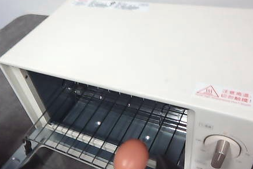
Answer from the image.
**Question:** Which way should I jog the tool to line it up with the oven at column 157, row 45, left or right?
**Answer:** Right.

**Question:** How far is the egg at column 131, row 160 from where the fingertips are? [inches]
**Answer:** 8.8 in.

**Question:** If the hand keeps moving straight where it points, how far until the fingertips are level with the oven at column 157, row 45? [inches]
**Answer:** 9.6 in.

